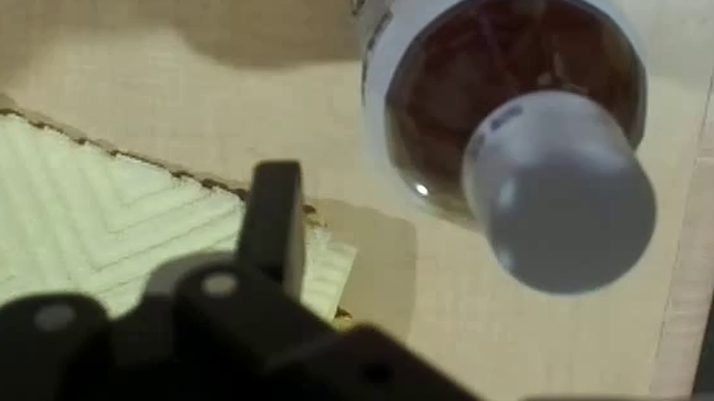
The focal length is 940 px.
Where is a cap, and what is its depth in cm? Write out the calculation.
Position in the image: (554, 181)
Edges: (509, 102), (609, 282)
Apparent size = sqrt((609 - 509)^2 + (282 - 102)^2) = 206 px
Actual size: about 3.7 cm
Distance = focal length * actual size / apparent size = 940 * 3.7 / 206 = 16.9 cm
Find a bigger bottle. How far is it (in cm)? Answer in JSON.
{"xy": [503, 46], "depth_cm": 19.5}
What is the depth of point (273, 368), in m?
0.09
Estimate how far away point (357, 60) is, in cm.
36.8
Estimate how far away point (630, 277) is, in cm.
41.0
